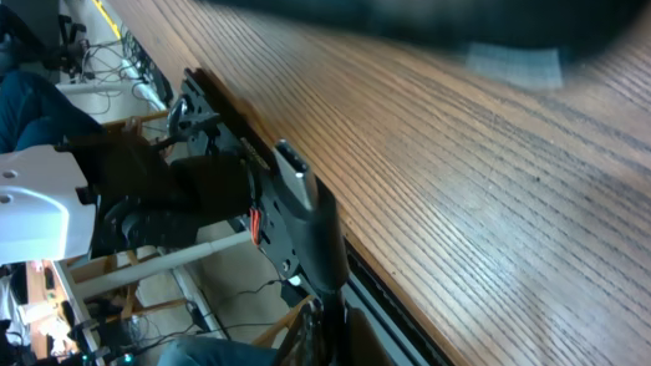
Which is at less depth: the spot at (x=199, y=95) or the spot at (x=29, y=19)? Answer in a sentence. In this photo, of the spot at (x=199, y=95) and the spot at (x=29, y=19), the one closer to the camera is the spot at (x=199, y=95).
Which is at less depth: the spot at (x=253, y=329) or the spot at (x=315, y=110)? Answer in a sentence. In this photo, of the spot at (x=253, y=329) and the spot at (x=315, y=110), the one closer to the camera is the spot at (x=315, y=110).
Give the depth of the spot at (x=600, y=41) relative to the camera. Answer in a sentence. In camera coordinates, the spot at (x=600, y=41) has a depth of 188 mm.
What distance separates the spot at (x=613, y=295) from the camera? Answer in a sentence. From the viewpoint of this photo, the spot at (x=613, y=295) is 206 mm away.
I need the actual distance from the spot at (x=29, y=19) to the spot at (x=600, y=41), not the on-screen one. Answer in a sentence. The direct distance between the spot at (x=29, y=19) and the spot at (x=600, y=41) works out to 4108 mm.
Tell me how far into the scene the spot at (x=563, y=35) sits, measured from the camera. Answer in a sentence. Seen from the camera, the spot at (x=563, y=35) lies at a depth of 199 mm.
